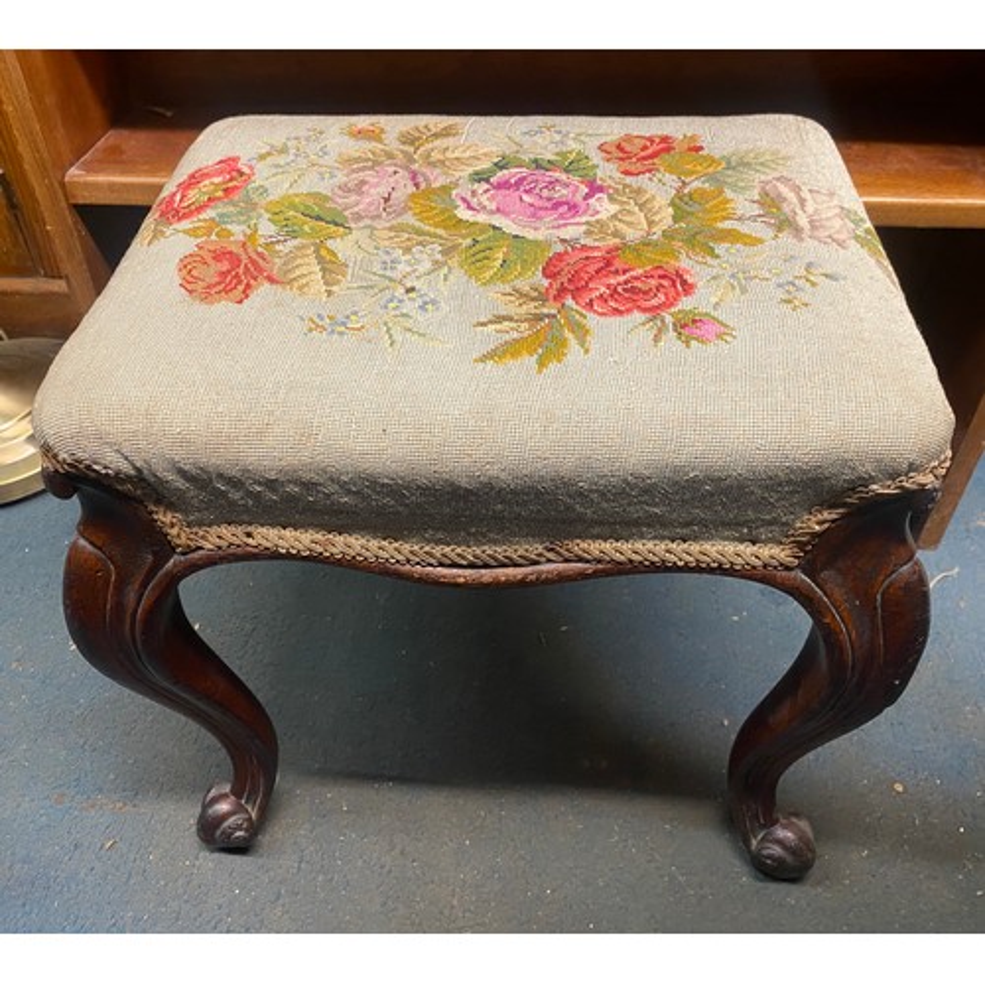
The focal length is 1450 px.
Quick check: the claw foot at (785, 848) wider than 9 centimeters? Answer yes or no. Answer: No.
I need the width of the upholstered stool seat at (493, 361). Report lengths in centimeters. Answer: 49.6 centimeters
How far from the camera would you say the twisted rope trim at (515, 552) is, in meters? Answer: 0.831 meters, roughly.
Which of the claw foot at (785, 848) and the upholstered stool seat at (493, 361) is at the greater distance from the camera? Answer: It would be the claw foot.
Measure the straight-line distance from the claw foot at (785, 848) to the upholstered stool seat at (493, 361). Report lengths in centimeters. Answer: 44.2 centimeters or so.
